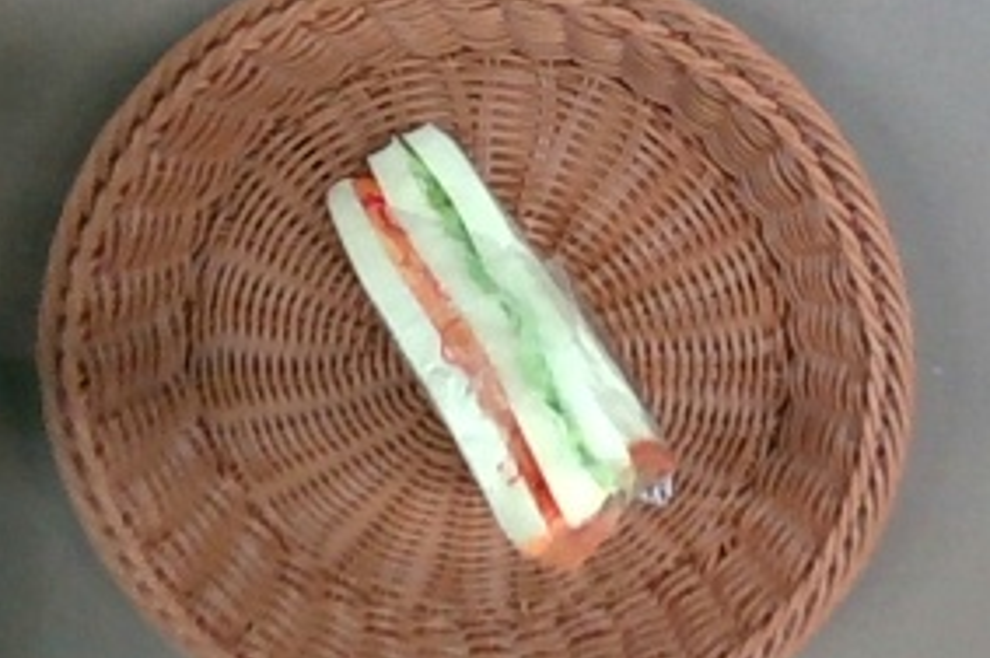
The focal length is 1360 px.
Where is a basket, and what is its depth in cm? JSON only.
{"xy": [190, 540], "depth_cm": 49.7}
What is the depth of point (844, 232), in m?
0.438
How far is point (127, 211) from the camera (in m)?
0.450
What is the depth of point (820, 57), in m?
0.478
